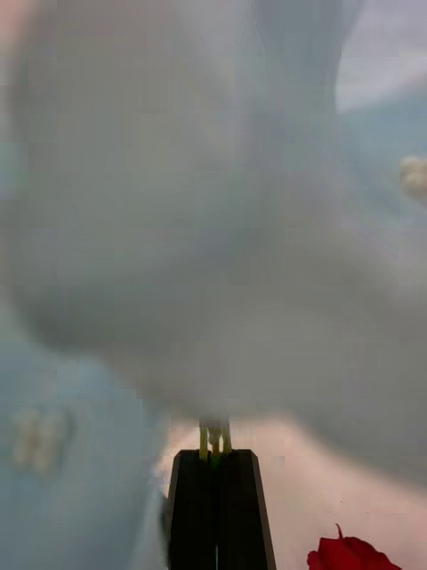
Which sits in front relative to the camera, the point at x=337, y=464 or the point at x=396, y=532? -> point at x=396, y=532
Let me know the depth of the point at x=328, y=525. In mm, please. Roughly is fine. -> 333
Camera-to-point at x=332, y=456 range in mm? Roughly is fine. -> 383
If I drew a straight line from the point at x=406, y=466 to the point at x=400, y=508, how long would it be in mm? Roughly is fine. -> 39
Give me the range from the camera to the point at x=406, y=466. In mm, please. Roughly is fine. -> 330
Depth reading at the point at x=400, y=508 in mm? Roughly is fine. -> 306
